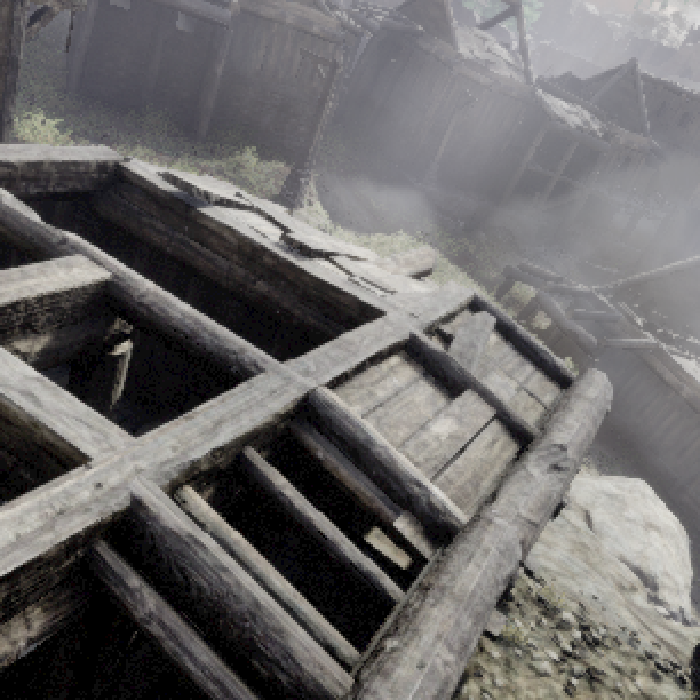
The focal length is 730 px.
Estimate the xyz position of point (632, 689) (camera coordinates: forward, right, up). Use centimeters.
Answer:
(1002, 394, -476)

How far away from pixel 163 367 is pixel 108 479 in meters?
5.97

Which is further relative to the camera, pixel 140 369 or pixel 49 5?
pixel 49 5

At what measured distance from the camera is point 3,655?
3.70 meters

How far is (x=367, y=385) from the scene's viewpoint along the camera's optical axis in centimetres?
712

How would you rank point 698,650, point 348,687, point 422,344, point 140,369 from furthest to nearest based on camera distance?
point 698,650 → point 140,369 → point 422,344 → point 348,687

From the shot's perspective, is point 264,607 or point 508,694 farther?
point 508,694

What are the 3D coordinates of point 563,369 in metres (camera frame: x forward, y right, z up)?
(9.80, 2.81, -0.28)

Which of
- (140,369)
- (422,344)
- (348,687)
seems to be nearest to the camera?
(348,687)

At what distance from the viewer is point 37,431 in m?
4.66

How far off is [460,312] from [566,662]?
5.08m

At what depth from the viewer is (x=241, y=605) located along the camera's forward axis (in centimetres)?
418

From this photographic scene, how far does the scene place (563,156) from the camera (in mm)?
40453

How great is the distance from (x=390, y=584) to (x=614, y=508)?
17584 mm

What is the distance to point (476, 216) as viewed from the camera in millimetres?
39911

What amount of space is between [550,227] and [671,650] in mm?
34544

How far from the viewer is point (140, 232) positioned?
31.4 feet

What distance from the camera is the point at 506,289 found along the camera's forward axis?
33.7 metres

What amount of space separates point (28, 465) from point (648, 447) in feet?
86.3

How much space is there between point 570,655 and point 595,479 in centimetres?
1325

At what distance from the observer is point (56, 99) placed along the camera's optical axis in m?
25.0

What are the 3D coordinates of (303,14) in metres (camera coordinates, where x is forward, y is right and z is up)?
(29.17, -1.86, 12.69)
